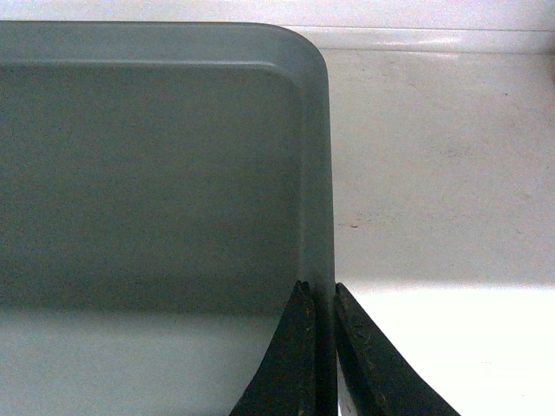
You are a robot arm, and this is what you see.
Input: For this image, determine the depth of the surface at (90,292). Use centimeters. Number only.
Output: 10.5
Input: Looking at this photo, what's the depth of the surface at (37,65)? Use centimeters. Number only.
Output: 16.7
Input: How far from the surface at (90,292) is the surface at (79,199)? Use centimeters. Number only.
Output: 3.9
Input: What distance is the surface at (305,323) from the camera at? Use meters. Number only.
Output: 0.079
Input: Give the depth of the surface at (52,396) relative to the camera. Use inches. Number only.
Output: 3.8
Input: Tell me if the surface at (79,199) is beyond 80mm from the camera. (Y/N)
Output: Y
